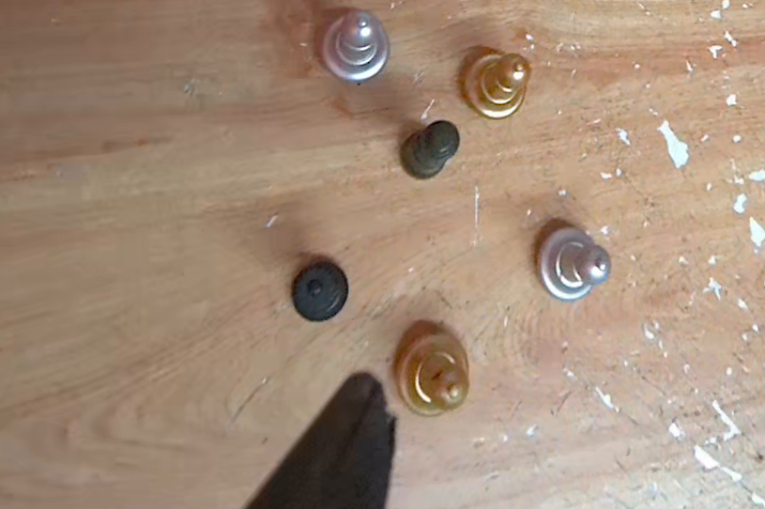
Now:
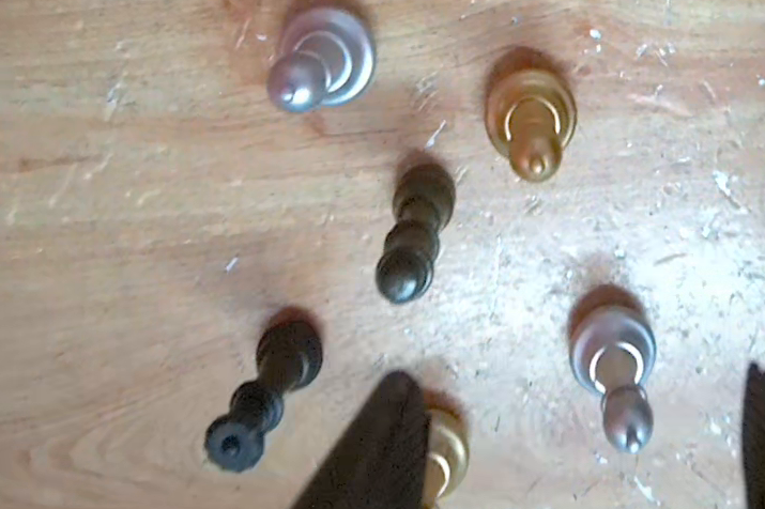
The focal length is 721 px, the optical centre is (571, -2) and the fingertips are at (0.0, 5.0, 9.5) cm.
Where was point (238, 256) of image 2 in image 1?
[277, 214]
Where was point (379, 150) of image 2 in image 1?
[386, 123]
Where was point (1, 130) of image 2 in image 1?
[91, 119]
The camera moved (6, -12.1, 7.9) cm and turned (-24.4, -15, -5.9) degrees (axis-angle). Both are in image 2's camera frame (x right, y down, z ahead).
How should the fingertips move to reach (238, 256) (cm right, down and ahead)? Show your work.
Same point in image 1: (277, 214)
Lens distortion: small
Corrected for the turn = (277, 214) rotated by (24.4, 15, 5.9) degrees = (484, -124)
Disparity in y = -124 - 256 = -380 px
Pixels from centre = -124 - (-2) = -122 px
Depth = (focal length · move down - pixels from centre · move ahead) / disparity = (721 · (-12.1) - (-122) · 7.9) / (-380) = (-8724.1 - (-963.8)) / (-380) = -7760.3 / (-380) = 20.4 cm
Right of the camera ≈ -9.5 cm
Down from the camera ≈ 6.9 cm
Offset = (right, down, depth) - fingertips = (-9.5, 6.9, 20.4) - (0.0, 5.0, 9.5) = (-9.5, 1.9, 10.9) cm
Would closing now pinch that exact spot? no
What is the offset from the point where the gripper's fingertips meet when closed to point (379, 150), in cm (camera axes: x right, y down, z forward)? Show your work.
Same point in image 1: (386, 123)
Lens distortion: small
Corrected for the turn = (386, 123) rotated by (24.4, 15, 5.9) degrees = (584, -200)
Disparity in y = -200 - 150 = -350 px
Pixels from centre = -200 - (-2) = -198 px
Depth = (focal length · move down - pixels from centre · move ahead) / disparity = (721 · (-12.1) - (-198) · 7.9) / (-350) = (-8724.1 - (-1564.2)) / (-350) = -7159.9 / (-350) = 20.5 cm
Right of the camera ≈ -5.5 cm
Down from the camera ≈ 4.1 cm
Offset = (right, down, depth) - fingertips = (-5.5, 4.1, 20.5) - (0.0, 5.0, 9.5) = (-5.5, -0.9, 11.0) cm
Would closing now pinch that exact spot? no
